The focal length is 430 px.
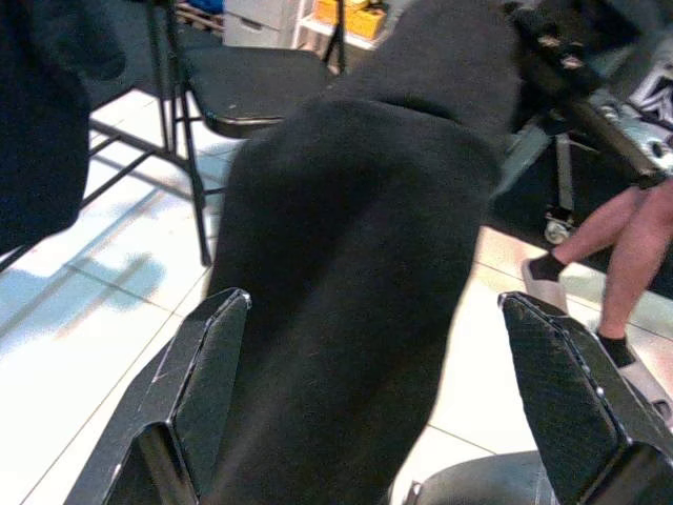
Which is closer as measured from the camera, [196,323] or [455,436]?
[196,323]

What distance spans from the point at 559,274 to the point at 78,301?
1214 millimetres

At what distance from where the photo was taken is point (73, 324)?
2.786ft

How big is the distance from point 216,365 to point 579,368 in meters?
0.069

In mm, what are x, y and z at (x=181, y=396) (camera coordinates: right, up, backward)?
(-26, -24, -70)

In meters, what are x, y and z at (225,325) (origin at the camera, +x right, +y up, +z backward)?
(-0.025, -0.016, -0.093)

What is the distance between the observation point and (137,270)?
96.2 cm

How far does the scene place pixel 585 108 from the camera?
147 mm

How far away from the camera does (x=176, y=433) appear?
6.7 centimetres

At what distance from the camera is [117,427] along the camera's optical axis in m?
0.065

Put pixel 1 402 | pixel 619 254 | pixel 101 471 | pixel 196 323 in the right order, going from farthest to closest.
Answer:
pixel 619 254 → pixel 1 402 → pixel 196 323 → pixel 101 471

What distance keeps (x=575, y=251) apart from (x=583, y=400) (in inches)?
49.14

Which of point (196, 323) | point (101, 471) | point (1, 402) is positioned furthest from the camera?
point (1, 402)

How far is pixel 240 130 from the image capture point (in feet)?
2.638

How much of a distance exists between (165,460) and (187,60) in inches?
38.45

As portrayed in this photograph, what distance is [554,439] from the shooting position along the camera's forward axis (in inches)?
3.24

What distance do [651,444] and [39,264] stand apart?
110.6 cm

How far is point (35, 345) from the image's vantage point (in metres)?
0.806

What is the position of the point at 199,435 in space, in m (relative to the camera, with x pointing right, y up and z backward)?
(-0.024, -0.032, -0.074)

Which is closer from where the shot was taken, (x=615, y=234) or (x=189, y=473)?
(x=189, y=473)

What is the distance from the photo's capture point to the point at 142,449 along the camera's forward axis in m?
0.065

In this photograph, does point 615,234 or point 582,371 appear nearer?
point 582,371
